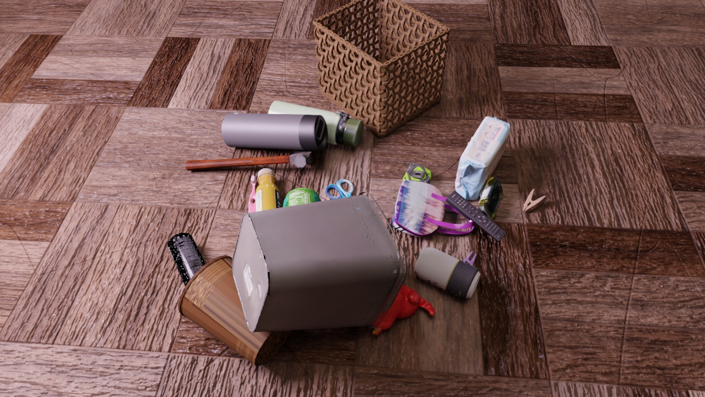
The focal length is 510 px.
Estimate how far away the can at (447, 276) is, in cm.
96.3
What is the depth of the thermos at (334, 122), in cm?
123.0
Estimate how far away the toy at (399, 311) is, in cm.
92.9
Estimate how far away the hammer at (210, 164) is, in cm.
116.6
